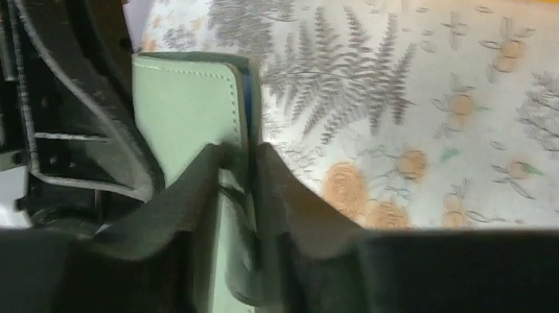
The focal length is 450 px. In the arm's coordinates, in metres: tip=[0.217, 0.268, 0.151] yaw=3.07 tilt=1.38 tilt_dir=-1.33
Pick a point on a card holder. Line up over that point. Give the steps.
Card holder: at (184, 112)
Going straight down, the gripper lands at: (486, 181)
Offset right in the picture ≈ -0.015 m
Offset up in the picture ≈ 0.015 m
Picture right, in the arm's axes = (cos(yaw), sin(yaw)) = (cos(3.07), sin(3.07)) = (-0.997, 0.072)
Picture up, in the arm's axes = (-sin(yaw), cos(yaw)) = (-0.072, -0.997)
Move = offset right × picture right + offset up × picture up = -0.015 × (-0.997, 0.072) + 0.015 × (-0.072, -0.997) = (0.014, -0.016) m
Target = tip + move = (0.217, 0.268) + (0.014, -0.016) = (0.231, 0.252) m
Length of the move = √(0.014² + (-0.016)²) = 0.021 m
Lined up already (within 0.02 m)? 0.021 ≥ 0.02, so no
